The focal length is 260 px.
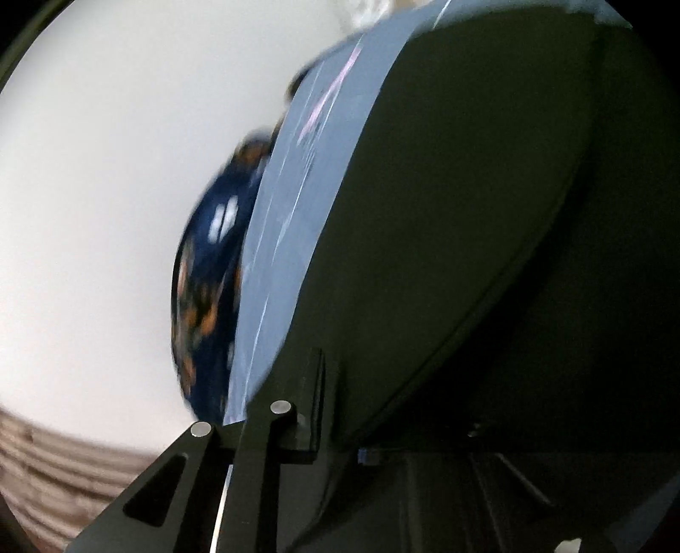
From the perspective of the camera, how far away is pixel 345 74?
0.654ft

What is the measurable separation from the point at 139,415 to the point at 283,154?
1.126 metres

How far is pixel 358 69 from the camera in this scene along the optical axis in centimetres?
17.9

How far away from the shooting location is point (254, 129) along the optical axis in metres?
0.481

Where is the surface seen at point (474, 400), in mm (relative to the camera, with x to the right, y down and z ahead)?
(47, 38, 76)

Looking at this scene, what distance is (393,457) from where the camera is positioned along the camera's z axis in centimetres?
6.0

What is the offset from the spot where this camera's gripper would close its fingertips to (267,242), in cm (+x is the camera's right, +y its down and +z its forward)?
(-9.7, -10.1, 21.7)

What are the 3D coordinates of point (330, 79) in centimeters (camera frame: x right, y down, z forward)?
(-0.7, -24.2, 23.2)

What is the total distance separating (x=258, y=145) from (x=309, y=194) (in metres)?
0.361

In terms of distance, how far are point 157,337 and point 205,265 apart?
40.3cm

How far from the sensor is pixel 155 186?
1.514ft

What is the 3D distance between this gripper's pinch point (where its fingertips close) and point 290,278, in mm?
134

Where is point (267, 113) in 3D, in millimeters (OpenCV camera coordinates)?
(-154, -387, 471)

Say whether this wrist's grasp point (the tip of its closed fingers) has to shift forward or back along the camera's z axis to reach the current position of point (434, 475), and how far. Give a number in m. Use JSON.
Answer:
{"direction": "back", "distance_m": 0.079}

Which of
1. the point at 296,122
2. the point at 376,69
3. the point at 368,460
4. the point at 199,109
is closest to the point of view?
the point at 368,460

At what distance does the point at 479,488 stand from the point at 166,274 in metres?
0.721

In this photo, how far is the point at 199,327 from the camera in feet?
1.598

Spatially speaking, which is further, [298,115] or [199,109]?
[199,109]

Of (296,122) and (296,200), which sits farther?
(296,122)

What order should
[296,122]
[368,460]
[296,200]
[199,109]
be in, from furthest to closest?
[199,109] → [296,122] → [296,200] → [368,460]

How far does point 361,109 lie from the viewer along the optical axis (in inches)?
6.52

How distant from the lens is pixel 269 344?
287 mm

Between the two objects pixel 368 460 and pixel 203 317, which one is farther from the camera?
pixel 203 317

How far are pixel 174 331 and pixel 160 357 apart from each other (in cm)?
17.6

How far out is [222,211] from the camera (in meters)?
0.480

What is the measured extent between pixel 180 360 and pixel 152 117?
0.612m

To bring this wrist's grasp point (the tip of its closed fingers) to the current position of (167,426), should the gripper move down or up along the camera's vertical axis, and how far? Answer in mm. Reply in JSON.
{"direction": "down", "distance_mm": 565}
